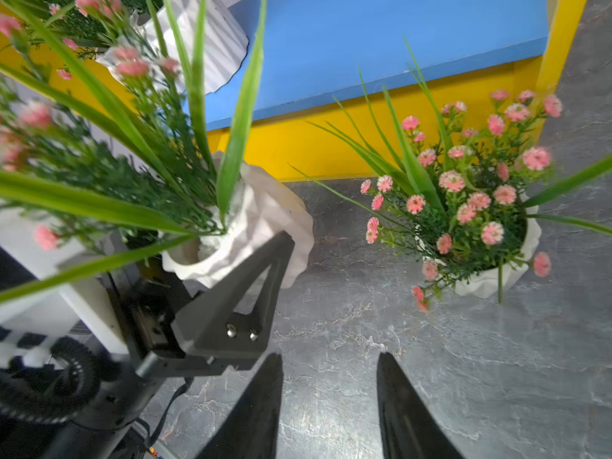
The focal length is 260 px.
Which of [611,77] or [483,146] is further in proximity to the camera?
[611,77]

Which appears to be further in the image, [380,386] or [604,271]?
[604,271]

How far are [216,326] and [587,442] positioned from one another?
0.268m

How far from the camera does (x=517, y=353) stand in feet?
0.672

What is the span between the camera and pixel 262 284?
7.25 inches

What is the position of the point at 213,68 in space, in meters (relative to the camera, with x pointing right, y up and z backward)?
(-0.095, 0.156, -0.272)

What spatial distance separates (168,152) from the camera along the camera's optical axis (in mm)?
130

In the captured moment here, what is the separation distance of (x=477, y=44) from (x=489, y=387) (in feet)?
0.807

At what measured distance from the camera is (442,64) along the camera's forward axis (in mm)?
163

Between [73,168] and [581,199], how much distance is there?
34.7 cm

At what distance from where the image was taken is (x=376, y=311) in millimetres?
278

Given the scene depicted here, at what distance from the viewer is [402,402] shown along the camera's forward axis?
68 mm

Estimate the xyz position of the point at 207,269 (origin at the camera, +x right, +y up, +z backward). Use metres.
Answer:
(-0.058, -0.022, -0.160)

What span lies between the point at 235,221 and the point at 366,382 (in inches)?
8.29

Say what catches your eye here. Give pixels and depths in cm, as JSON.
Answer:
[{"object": "white flower pot", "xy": [486, 279], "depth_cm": 17.5}]

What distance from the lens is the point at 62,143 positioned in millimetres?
95

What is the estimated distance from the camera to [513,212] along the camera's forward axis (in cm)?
14.3

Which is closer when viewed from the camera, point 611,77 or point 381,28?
point 381,28
